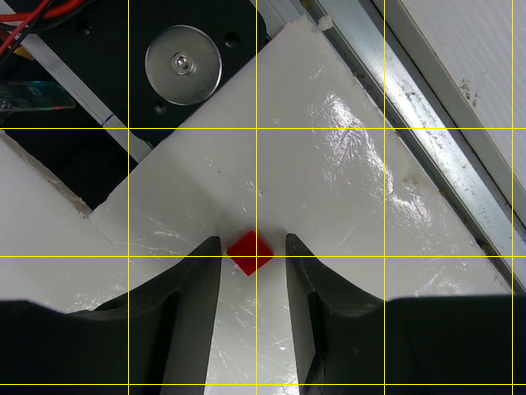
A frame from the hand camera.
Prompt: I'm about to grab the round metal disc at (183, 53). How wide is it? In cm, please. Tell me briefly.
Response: Approximately 3.0cm.

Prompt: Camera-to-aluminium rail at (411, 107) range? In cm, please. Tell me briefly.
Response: 16.6cm, roughly.

